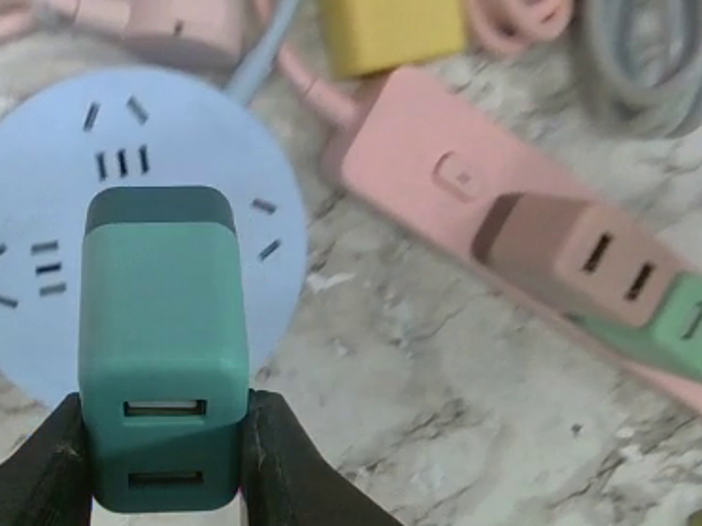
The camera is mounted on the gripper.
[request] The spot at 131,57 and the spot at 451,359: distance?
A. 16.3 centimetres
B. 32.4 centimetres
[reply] A
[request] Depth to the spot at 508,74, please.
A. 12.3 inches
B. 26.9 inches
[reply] A
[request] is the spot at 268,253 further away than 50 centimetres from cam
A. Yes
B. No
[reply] B
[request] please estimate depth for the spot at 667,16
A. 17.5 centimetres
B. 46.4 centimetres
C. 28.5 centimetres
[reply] C
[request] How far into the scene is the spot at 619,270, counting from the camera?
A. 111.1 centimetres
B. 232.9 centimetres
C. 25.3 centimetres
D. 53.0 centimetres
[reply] C
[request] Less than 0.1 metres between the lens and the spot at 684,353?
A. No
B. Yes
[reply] A
